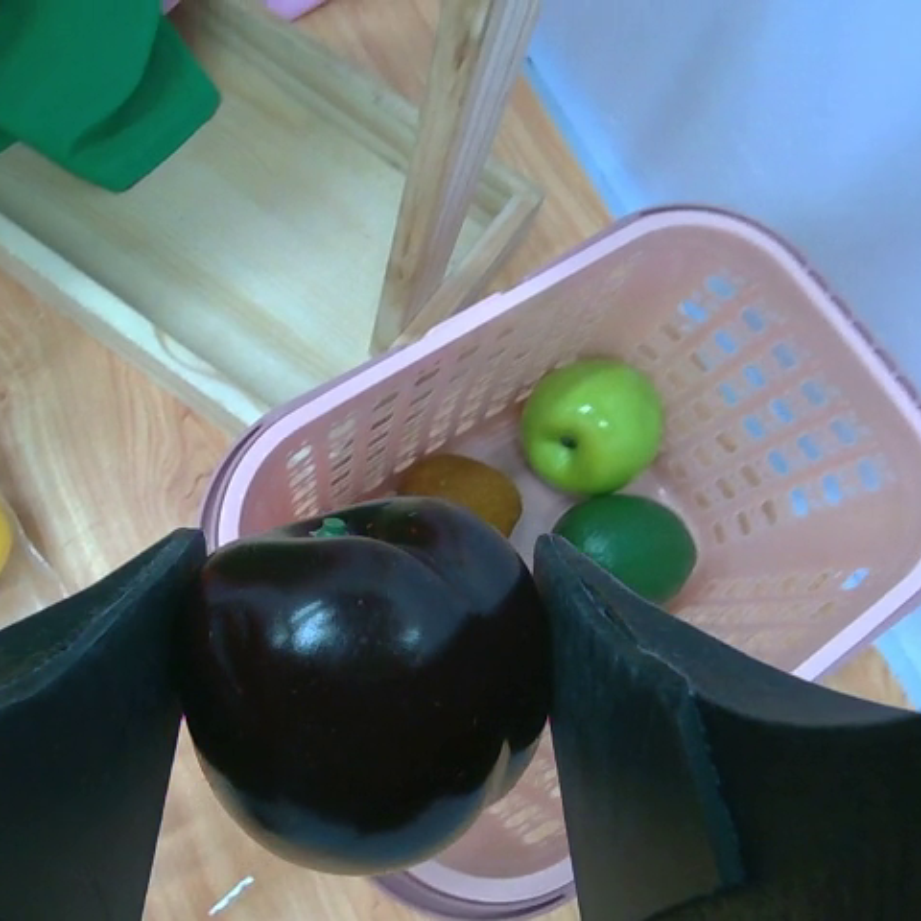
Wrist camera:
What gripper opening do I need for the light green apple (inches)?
about 3.1 inches
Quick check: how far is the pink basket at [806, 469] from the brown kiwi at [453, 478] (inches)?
about 7.1 inches
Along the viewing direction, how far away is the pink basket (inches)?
about 14.7 inches
